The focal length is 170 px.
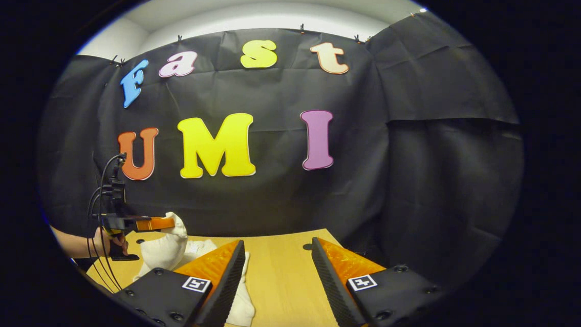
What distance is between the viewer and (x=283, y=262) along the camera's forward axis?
1.725 ft

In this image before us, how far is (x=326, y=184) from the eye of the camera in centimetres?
78.0

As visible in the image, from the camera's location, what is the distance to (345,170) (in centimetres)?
78.9

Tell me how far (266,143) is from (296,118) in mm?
188

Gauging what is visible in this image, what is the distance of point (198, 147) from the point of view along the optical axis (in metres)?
0.654

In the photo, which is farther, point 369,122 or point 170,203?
point 369,122

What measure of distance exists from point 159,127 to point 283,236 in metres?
0.878

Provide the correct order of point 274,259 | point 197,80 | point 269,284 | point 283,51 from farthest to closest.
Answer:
point 283,51 → point 197,80 → point 274,259 → point 269,284

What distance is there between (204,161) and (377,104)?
94.8 cm

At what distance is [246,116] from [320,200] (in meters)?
0.568

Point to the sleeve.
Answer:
(168,247)

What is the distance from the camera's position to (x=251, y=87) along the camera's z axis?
68.7 centimetres

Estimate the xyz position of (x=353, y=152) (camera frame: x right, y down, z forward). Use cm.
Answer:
(32.0, -6.4, 78.6)

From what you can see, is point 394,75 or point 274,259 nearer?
point 274,259

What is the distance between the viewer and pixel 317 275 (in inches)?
17.39

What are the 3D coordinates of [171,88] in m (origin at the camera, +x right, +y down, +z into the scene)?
(-0.606, -0.453, 0.597)

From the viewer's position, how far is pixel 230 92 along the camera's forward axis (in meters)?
0.670

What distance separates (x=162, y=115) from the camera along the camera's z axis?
1.969ft
